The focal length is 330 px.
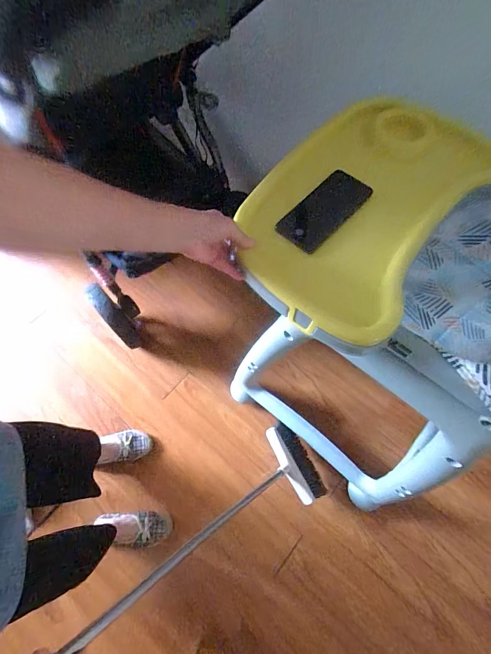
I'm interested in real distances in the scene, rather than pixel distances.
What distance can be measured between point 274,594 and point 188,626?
0.241 metres

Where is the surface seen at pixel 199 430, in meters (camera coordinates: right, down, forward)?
(-0.152, 0.347, 1.087)

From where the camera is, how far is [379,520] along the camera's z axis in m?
0.932

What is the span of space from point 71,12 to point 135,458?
1012 mm

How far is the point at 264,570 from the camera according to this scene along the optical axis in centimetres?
91.9

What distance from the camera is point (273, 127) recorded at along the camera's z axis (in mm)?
960

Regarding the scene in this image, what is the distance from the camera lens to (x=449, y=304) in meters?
0.617

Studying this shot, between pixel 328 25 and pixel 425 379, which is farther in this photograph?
pixel 328 25

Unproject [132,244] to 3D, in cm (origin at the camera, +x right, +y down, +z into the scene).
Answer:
(-13.0, -9.5, 37.6)

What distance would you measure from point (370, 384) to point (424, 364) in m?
0.686

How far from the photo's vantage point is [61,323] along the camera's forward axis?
48.09 inches

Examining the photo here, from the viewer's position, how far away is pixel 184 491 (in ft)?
3.339

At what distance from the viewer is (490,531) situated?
926 mm

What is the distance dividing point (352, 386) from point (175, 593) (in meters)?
0.791

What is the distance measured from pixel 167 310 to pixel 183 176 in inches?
19.13

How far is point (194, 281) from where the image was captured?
1.262 m

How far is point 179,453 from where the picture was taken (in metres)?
1.066

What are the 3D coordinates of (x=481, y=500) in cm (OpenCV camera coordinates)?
(70.4, 51.7, 97.1)

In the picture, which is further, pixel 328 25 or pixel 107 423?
pixel 107 423

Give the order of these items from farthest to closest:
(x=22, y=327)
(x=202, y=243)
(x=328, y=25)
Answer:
1. (x=22, y=327)
2. (x=328, y=25)
3. (x=202, y=243)

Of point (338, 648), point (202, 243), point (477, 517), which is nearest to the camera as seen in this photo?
point (202, 243)

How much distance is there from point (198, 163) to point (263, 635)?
140.9 centimetres

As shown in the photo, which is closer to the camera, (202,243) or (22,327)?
(202,243)
